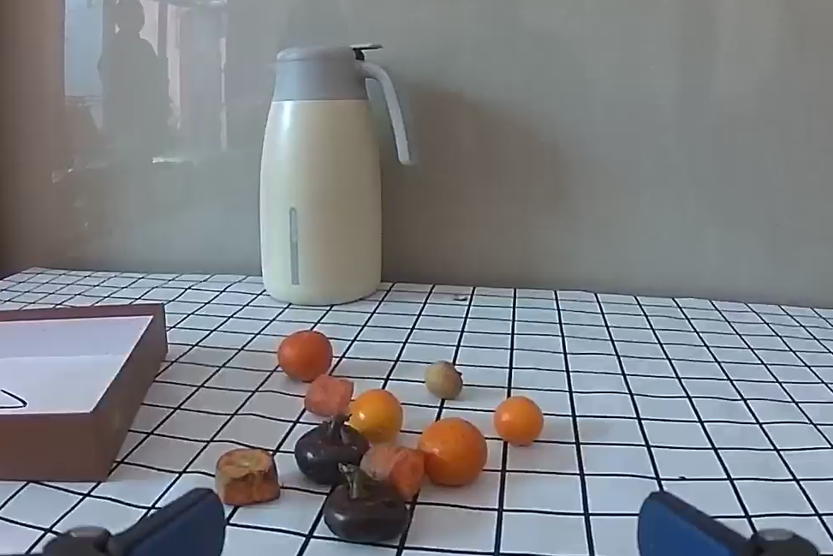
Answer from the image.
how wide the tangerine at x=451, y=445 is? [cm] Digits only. 3.6
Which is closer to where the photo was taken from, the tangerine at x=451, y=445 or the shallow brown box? tangerine
